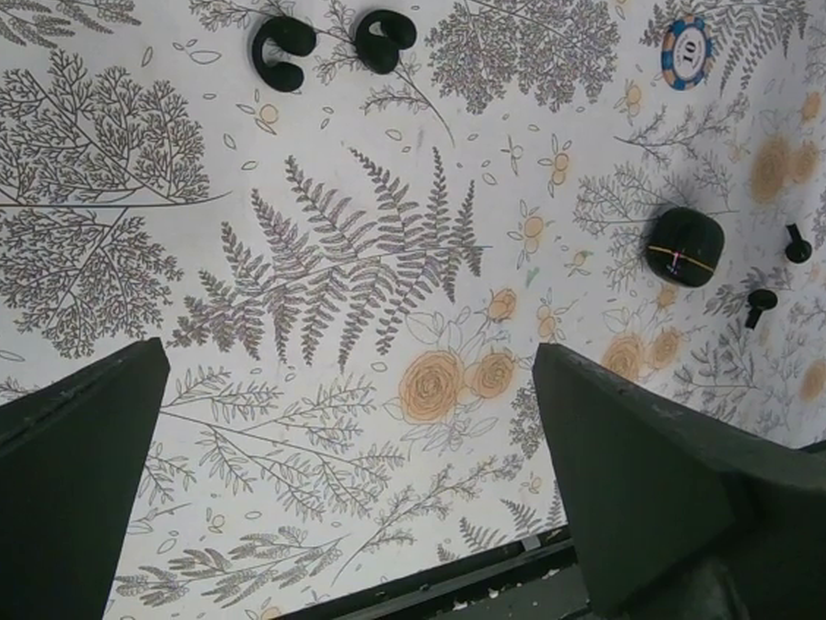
How much reach is still needed along the approach axis to get level with the poker chip @ 687,56?
Answer:
Roughly 0.239 m
Should you shift left or right to be lined up with the poker chip @ 687,56?
Answer:
Right
